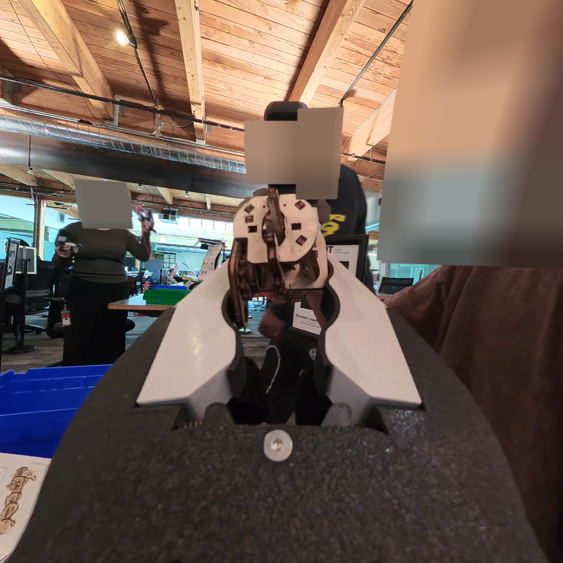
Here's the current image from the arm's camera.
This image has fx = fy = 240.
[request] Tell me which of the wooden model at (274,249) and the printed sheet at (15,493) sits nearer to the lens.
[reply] The wooden model sits closer.
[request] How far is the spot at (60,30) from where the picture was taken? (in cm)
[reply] The depth is 223.8 cm.
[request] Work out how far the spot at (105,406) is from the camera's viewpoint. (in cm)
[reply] Approximately 6.0 cm.
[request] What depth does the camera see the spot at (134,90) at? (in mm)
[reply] 3282 mm.
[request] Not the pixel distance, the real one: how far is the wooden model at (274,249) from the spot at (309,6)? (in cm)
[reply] That's roughly 321.2 cm.
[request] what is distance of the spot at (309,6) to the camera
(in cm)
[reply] Roughly 212.8 cm from the viewpoint.
